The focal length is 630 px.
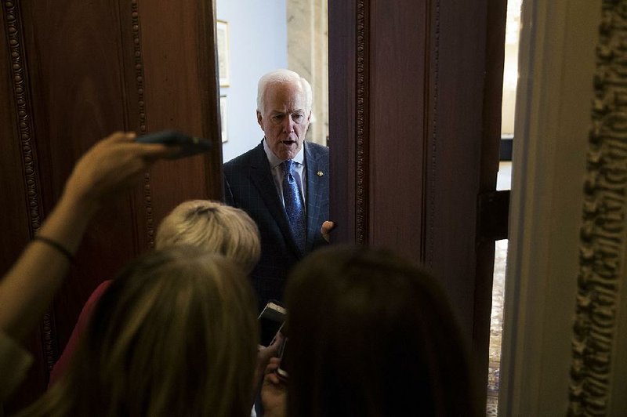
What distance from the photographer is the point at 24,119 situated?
142 cm

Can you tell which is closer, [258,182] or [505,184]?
[258,182]

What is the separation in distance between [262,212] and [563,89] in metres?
1.36

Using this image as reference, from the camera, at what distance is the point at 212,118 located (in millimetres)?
1432

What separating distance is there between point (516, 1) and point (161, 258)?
8269mm

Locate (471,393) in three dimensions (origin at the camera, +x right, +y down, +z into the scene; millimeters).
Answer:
(167, 196, 670)

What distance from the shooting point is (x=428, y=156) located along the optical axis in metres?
1.51

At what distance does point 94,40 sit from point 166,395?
3.20 ft

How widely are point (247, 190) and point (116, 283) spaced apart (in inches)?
54.6

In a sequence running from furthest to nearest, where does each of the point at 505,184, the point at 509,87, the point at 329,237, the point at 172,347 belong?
the point at 509,87 → the point at 505,184 → the point at 329,237 → the point at 172,347

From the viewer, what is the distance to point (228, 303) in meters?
0.70

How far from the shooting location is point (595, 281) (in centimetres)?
83

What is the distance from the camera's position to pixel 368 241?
1.68 m

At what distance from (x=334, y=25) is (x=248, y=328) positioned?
43.9 inches

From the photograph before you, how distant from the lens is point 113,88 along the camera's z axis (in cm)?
142

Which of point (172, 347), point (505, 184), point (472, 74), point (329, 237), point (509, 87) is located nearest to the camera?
point (172, 347)

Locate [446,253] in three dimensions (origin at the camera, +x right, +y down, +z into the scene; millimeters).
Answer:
(324, 110, 1547)

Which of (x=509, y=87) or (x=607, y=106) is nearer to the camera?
(x=607, y=106)

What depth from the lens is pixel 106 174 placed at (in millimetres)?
705

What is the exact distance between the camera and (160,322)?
0.67m

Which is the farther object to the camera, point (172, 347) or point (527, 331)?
point (527, 331)

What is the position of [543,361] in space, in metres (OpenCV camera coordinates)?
(0.32, 0.22, 0.89)

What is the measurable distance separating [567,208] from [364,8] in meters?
0.87
